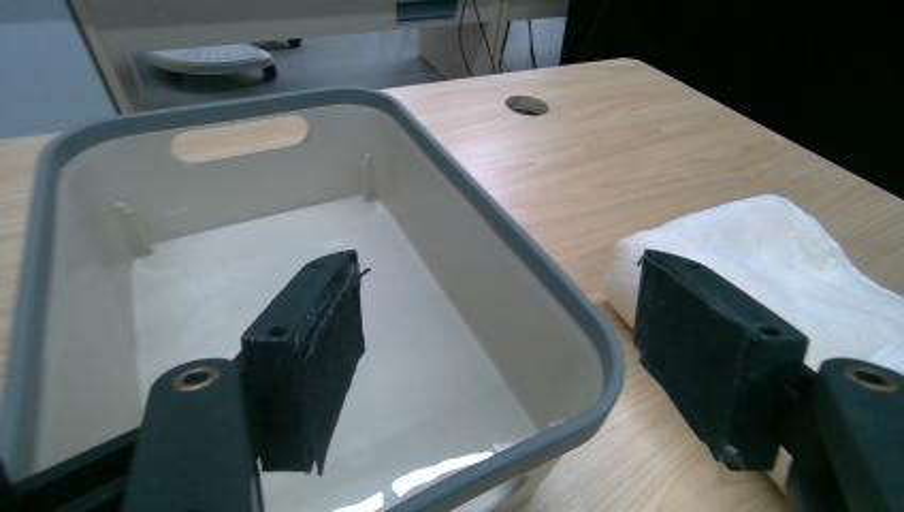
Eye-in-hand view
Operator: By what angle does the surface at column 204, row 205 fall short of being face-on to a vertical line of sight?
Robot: 84 deg.
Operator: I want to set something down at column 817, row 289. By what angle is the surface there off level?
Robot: 15 deg.
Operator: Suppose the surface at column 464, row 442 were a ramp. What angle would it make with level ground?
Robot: 1 deg.
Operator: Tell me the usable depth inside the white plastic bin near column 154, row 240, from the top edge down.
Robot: 0.086 meters.
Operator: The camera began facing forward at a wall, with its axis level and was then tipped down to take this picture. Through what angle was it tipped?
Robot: 43 deg.
